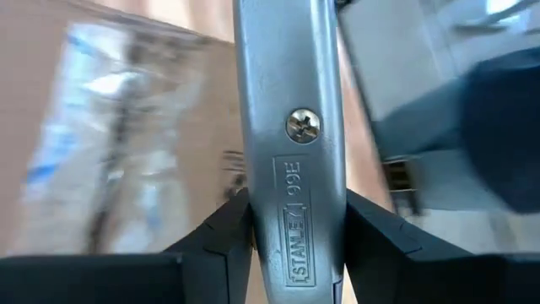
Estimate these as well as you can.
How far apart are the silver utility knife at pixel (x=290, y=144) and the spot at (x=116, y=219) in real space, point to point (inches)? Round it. 4 inches
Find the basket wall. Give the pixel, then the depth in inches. not in this picture
